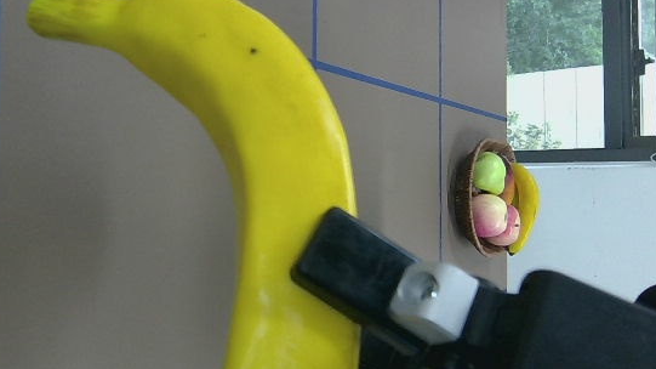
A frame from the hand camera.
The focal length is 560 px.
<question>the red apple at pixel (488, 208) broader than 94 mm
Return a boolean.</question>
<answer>false</answer>
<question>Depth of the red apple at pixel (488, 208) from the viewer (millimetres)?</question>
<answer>approximately 1025 mm</answer>
